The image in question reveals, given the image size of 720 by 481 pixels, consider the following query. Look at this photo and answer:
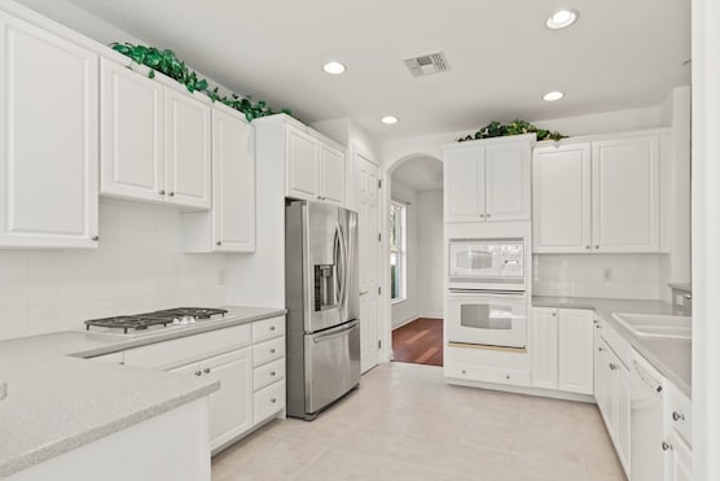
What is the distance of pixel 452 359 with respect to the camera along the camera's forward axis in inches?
144

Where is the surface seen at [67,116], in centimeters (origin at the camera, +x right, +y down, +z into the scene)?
(-137, -58, 196)

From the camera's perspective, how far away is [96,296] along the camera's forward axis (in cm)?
237

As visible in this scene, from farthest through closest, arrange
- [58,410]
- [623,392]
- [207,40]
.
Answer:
[207,40] > [623,392] > [58,410]

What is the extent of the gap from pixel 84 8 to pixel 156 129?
72cm

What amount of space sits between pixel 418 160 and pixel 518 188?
7.25 ft

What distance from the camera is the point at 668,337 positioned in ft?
5.89

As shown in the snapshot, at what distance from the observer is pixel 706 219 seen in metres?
0.52

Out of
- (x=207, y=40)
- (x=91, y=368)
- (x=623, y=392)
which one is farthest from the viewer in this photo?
(x=207, y=40)

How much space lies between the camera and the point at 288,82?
319 centimetres

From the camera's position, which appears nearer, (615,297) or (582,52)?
(582,52)

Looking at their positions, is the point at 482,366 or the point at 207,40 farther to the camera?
the point at 482,366

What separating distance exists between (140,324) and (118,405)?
4.05 ft

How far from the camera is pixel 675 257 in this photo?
3.01m

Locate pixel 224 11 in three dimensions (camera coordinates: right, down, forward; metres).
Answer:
(-0.74, -1.27, 2.28)

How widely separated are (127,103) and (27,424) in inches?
71.5

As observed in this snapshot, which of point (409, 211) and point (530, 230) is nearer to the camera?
point (530, 230)

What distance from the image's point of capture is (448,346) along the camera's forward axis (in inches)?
145

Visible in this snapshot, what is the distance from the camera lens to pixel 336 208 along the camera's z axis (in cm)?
338

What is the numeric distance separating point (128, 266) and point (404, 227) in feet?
17.7

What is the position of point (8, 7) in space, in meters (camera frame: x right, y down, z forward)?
(-1.47, -0.97, 1.77)

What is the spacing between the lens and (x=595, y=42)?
250cm

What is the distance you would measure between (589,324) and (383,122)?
2689 mm
